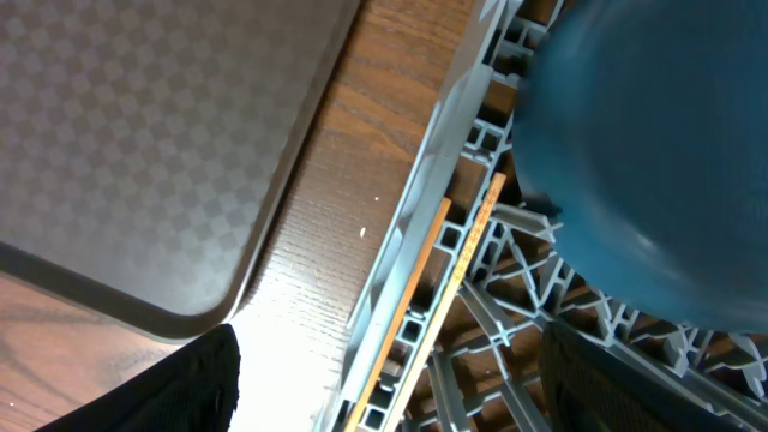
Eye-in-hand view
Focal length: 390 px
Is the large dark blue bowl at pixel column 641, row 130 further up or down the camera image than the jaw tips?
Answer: Up.
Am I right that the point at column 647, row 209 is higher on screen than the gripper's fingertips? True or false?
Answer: True.
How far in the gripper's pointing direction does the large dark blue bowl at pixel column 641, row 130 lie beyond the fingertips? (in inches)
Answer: 3.6
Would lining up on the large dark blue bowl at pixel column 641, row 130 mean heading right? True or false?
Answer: True.
